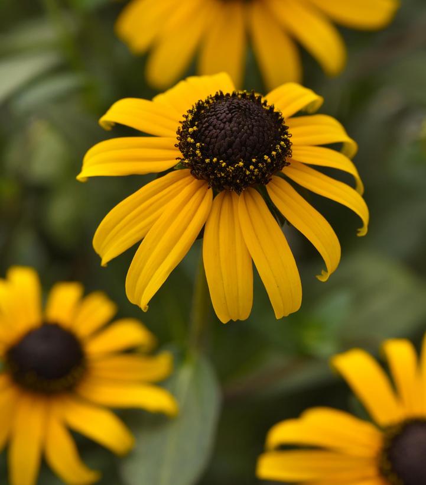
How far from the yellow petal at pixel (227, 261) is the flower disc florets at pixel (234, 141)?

19 mm.

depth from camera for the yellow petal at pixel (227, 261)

169 mm.

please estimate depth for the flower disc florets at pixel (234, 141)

172 mm.

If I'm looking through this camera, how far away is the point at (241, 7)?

254 mm.

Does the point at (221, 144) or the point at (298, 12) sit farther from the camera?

The point at (298, 12).

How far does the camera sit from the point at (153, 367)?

228 mm.

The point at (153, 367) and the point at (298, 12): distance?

88 mm.

